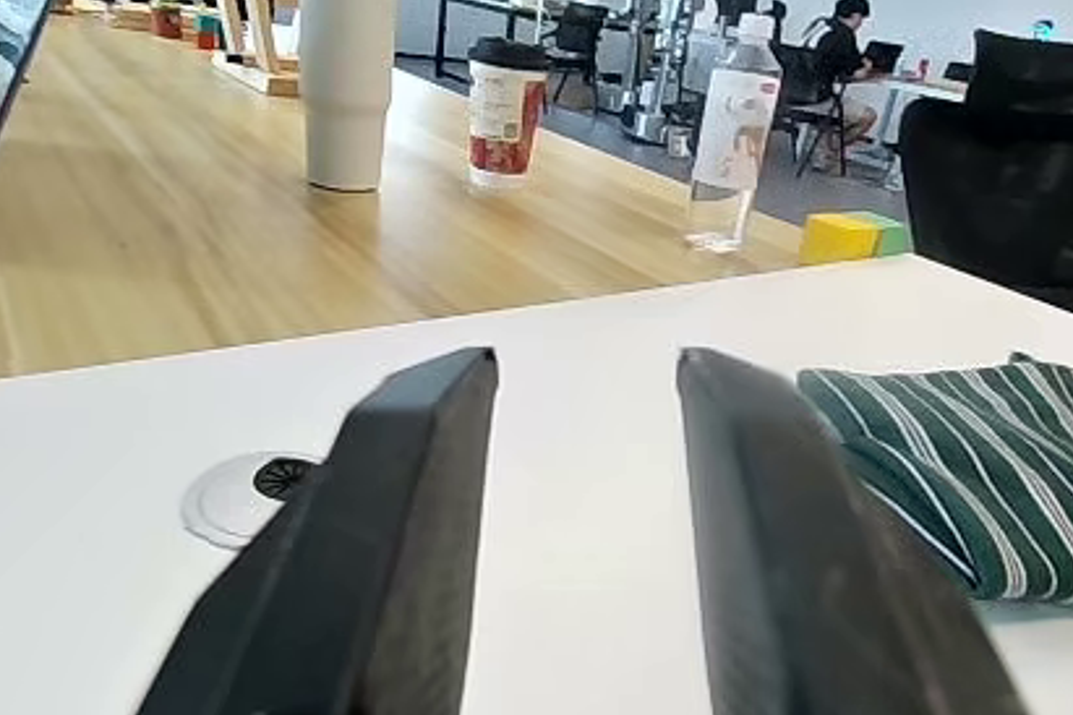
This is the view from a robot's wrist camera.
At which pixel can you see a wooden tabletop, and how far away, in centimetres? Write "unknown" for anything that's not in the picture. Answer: 176,220, 53.4 cm
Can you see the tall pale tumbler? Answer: Yes.
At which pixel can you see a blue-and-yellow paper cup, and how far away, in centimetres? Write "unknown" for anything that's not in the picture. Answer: unknown
